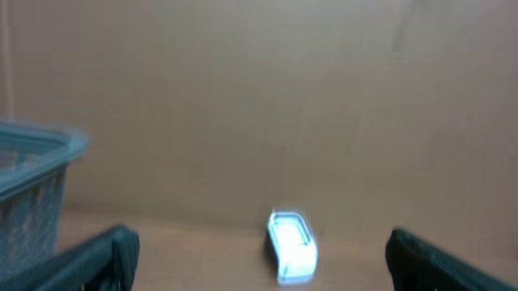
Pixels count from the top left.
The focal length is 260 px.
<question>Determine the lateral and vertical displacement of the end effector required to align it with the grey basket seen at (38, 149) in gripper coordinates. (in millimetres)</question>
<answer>285 mm to the left, 80 mm down</answer>
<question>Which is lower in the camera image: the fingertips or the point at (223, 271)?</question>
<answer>The point at (223, 271)</answer>
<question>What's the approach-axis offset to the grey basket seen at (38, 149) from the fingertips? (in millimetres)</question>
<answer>About 227 mm</answer>
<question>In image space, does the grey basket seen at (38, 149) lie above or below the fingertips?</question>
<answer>Above</answer>
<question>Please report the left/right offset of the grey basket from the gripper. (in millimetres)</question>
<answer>285 mm to the left</answer>
